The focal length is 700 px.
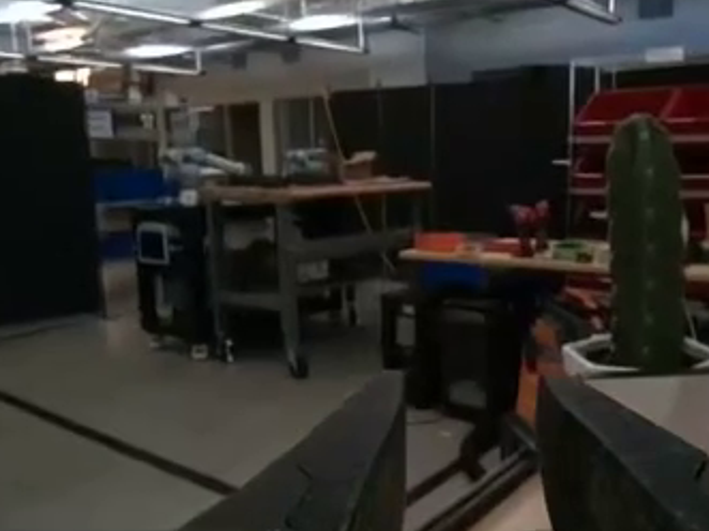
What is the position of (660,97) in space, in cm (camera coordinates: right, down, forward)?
(153.1, -84.1, 335.2)

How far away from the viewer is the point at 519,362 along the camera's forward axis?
3.028m

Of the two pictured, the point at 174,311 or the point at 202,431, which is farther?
the point at 174,311

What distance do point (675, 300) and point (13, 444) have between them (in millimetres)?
3136

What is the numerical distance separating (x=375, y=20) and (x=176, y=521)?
13.983ft

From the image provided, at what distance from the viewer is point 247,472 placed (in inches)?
107.58

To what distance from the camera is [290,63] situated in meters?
5.794

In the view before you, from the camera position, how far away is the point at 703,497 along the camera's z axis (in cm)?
6.3

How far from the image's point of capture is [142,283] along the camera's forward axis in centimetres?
464.1

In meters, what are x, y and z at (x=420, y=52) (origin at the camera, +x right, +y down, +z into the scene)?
(0.535, -1.679, 5.498)

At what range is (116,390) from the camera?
12.332ft

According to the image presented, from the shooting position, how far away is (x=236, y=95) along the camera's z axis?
5740 mm

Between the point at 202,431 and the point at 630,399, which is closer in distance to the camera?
the point at 630,399

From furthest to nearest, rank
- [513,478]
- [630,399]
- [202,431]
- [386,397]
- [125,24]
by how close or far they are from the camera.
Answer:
[125,24] > [202,431] > [513,478] > [630,399] > [386,397]

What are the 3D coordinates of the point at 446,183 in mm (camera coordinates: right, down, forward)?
(571, -502, 4234)

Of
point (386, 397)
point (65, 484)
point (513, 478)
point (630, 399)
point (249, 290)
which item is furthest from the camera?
point (249, 290)

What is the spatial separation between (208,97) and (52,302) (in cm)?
201.3

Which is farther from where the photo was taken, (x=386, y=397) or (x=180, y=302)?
(x=180, y=302)

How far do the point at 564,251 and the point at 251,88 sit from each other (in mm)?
3497

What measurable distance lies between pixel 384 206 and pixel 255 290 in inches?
37.47

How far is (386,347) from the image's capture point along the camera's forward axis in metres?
3.458

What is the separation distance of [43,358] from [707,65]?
13.517ft

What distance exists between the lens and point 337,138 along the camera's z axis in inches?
192.90
